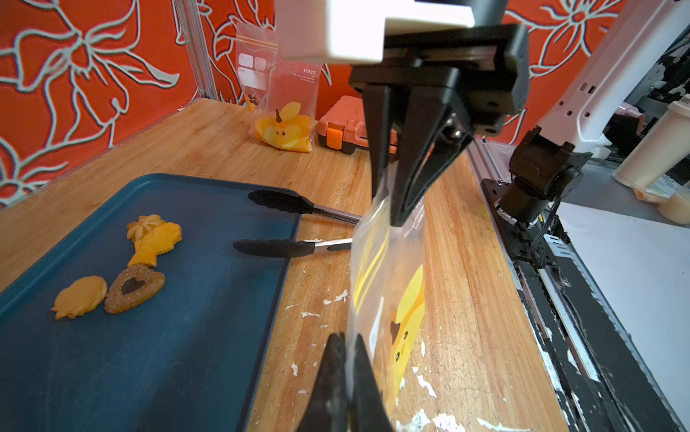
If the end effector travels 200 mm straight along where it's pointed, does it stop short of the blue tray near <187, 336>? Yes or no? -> no
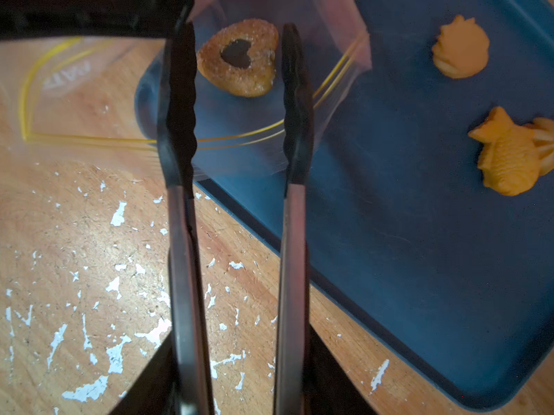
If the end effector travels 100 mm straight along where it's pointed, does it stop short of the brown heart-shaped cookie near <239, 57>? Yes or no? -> yes
